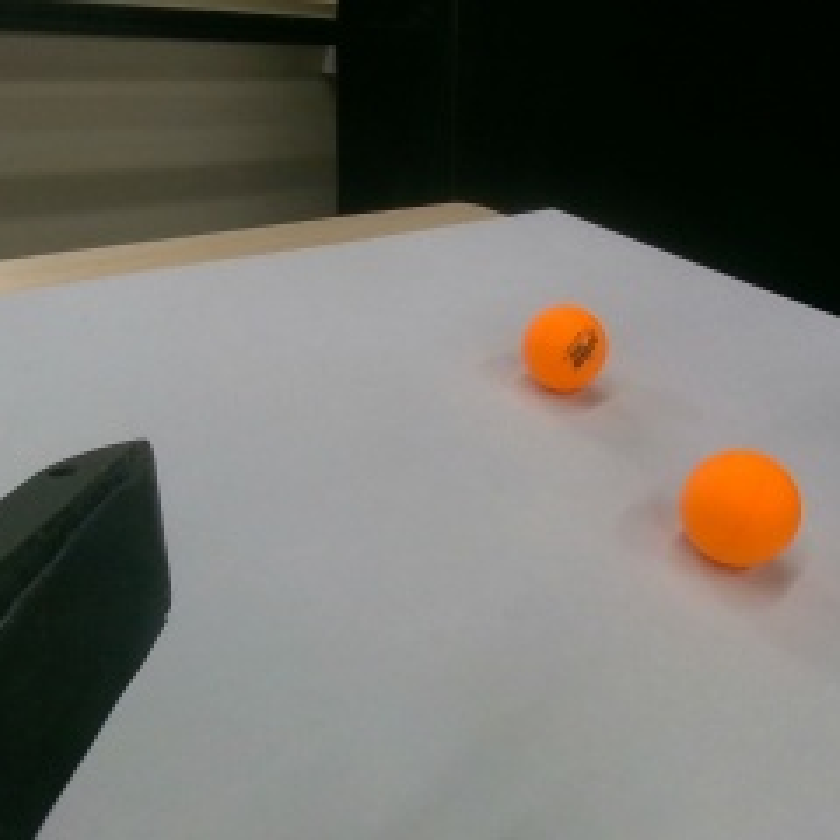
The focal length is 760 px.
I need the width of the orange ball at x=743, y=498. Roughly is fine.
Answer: 38 mm
